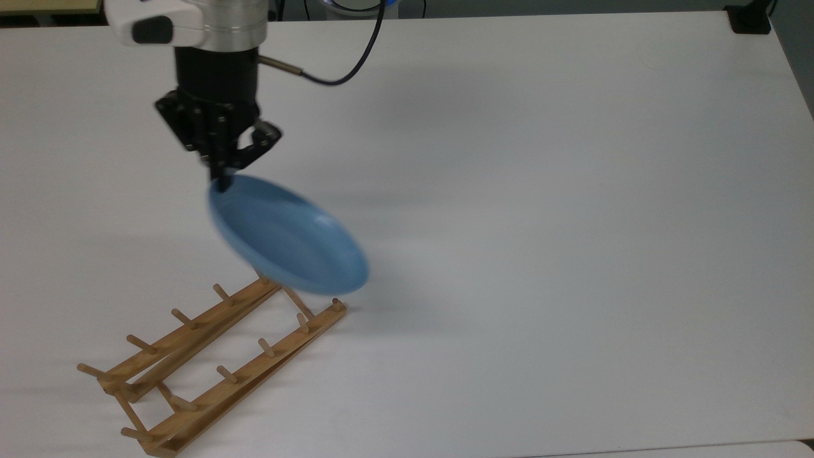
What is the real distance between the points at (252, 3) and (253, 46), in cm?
5.8
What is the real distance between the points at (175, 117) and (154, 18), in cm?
14.3
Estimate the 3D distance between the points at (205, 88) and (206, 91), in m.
0.004
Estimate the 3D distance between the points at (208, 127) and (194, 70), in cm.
8.0
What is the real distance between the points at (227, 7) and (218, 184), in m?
0.213
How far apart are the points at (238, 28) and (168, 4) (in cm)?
5.5
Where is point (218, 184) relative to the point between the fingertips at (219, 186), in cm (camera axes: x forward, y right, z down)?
-1.6, 0.4, 0.0
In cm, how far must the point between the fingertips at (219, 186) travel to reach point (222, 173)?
2.8
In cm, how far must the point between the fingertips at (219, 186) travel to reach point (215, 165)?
3.0
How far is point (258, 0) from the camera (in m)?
0.472
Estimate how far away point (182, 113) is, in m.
0.586
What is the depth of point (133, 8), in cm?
44.5
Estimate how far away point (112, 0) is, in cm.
45.4
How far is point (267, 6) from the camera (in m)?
0.491
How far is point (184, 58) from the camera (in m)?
0.495
